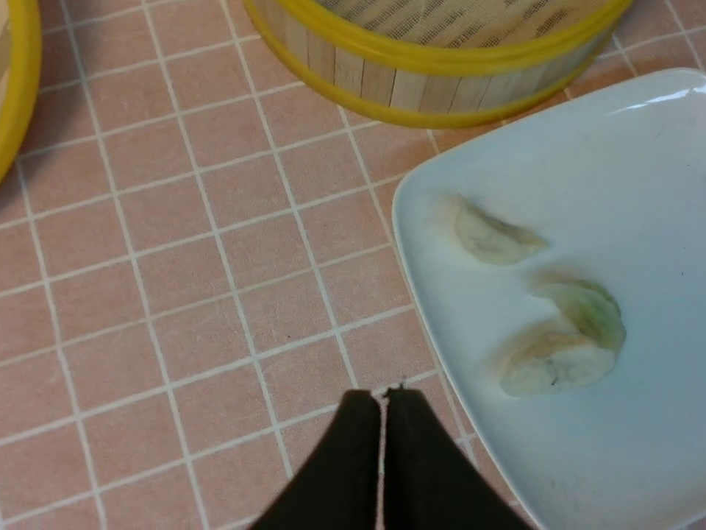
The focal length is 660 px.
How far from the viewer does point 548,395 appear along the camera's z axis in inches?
14.27

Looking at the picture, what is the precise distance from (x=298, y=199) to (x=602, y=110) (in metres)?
0.195

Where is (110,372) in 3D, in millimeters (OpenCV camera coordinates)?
(-130, 58, 361)

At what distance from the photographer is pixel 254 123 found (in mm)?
409

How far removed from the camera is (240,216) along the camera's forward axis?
391mm

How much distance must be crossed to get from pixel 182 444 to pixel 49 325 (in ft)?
0.322

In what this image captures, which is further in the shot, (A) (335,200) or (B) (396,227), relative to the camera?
(A) (335,200)

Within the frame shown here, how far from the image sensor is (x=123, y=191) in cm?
39.2

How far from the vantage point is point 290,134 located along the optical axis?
40.8 cm

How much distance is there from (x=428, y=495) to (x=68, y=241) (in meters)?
0.348

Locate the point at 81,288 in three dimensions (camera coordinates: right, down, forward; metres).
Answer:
(-0.150, 0.013, 0.373)

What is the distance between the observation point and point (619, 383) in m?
0.368

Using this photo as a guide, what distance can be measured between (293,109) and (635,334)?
0.796 ft

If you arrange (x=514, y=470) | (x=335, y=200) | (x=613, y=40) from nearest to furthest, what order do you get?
(x=514, y=470) → (x=335, y=200) → (x=613, y=40)

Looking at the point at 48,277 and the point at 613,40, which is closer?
the point at 48,277

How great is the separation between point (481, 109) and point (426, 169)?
5.6 centimetres

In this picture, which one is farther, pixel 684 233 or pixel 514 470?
pixel 684 233

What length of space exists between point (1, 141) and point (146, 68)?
0.328 ft

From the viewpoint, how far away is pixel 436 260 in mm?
379

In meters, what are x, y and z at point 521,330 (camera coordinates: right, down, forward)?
(0.096, 0.037, 0.373)

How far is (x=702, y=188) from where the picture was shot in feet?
1.331

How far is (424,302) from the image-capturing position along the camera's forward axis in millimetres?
363

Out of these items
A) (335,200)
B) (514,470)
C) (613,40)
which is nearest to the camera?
(514,470)
